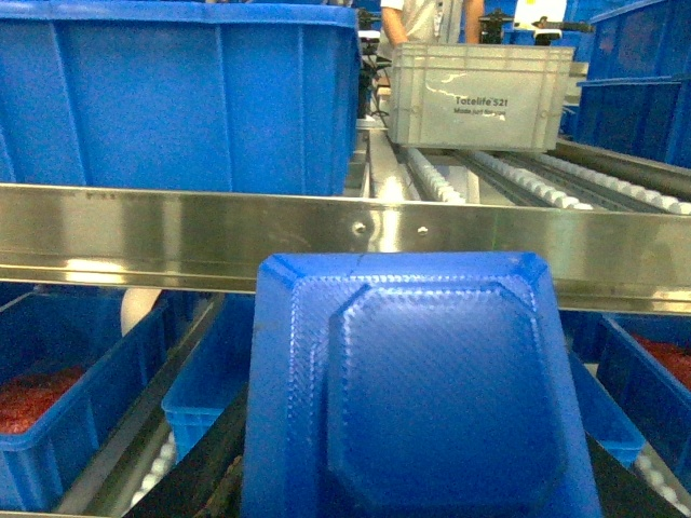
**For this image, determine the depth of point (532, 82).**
37.7 in

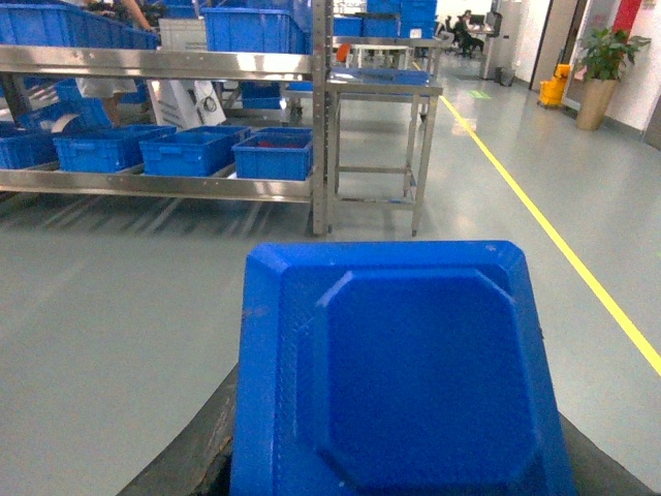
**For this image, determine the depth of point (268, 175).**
78.2 in

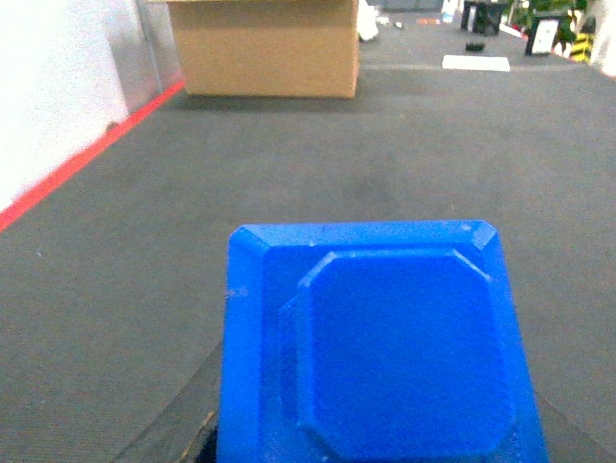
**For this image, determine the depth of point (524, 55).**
57.4 in

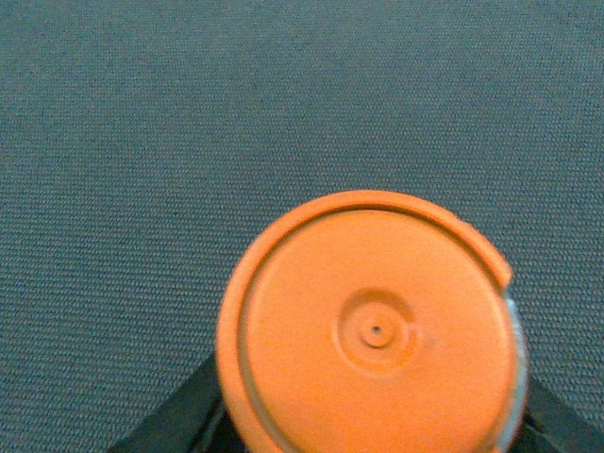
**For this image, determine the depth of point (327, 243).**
2.6 in

